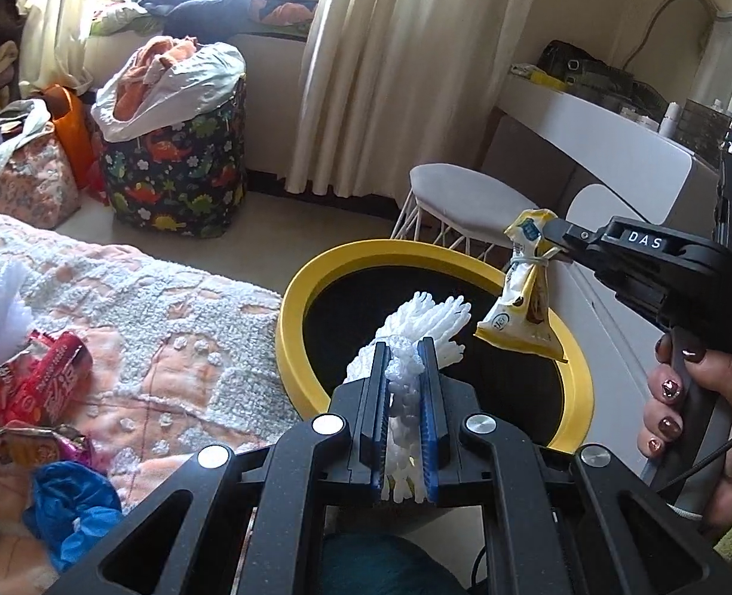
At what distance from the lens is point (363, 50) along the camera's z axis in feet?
3.220

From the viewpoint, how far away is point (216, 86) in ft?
2.781

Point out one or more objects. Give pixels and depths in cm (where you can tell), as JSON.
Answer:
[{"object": "blue bag", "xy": [74, 509]}, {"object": "dinosaur-print navy hamper", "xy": [176, 174], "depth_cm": 93.5}, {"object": "white foam net", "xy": [424, 330]}, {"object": "yellow-rimmed bin", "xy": [305, 294], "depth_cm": 28.8}, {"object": "yellow snack bag", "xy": [523, 306], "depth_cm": 23.3}]

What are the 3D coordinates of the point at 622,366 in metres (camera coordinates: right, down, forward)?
(0.411, 0.122, 0.484)

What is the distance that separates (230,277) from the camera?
3.463ft

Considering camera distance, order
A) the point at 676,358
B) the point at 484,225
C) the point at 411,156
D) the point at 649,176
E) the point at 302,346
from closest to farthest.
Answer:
1. the point at 676,358
2. the point at 302,346
3. the point at 649,176
4. the point at 484,225
5. the point at 411,156

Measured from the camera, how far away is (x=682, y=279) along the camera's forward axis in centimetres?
12.6

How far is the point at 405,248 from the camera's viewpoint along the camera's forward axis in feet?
1.248

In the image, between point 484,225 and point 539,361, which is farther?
point 484,225

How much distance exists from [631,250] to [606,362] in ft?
1.589

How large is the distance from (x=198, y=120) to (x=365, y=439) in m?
1.047

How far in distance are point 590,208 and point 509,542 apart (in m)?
0.758

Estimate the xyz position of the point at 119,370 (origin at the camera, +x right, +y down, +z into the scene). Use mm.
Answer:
(-173, 54, 213)

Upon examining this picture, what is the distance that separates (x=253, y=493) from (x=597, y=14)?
164.8 centimetres

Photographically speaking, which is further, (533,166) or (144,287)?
(533,166)

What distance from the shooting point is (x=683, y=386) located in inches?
5.15

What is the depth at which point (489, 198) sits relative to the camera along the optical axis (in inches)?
31.30

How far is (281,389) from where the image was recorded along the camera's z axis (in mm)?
265
